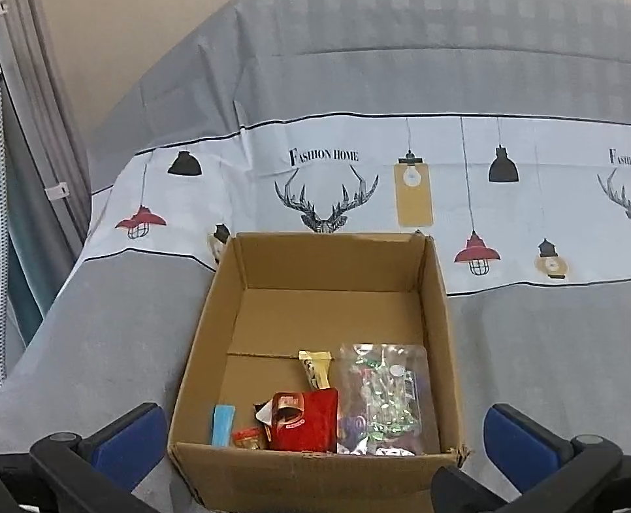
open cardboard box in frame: 1
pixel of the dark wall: Not in view
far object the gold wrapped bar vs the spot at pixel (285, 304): The spot at pixel (285, 304)
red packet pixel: (306, 420)
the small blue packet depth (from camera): 554 mm
